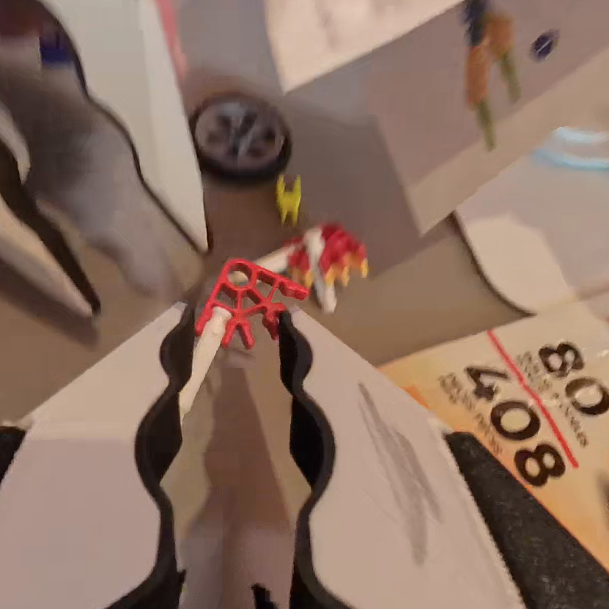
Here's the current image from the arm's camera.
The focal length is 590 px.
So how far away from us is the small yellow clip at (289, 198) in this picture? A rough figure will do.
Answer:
253 mm
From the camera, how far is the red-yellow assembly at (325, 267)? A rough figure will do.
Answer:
215 mm
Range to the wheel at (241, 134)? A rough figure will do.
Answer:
267 mm
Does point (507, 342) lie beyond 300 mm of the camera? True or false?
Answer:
false
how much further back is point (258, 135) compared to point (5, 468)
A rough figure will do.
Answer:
188 mm
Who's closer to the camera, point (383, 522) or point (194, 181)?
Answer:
point (383, 522)
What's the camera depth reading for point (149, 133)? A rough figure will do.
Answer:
156 mm
